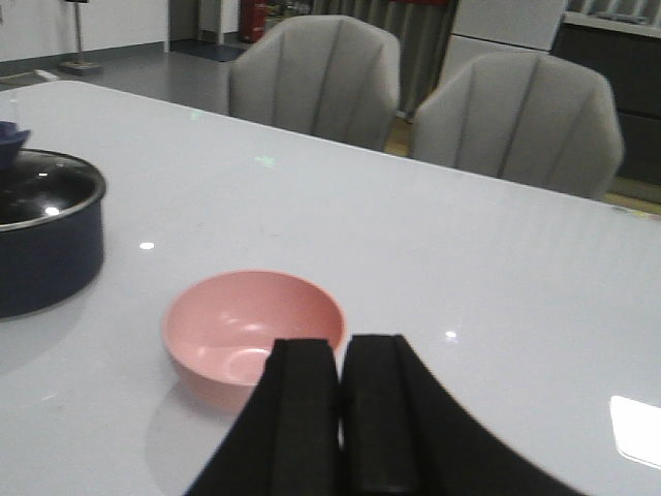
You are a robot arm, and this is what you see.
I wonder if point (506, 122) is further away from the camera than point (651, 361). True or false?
True
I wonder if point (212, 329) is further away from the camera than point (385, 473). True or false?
True
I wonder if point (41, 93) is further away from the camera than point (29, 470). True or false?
True
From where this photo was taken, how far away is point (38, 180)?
Around 447 millimetres
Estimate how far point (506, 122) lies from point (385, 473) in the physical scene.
Around 1317 millimetres
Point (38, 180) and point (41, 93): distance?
Around 646 millimetres
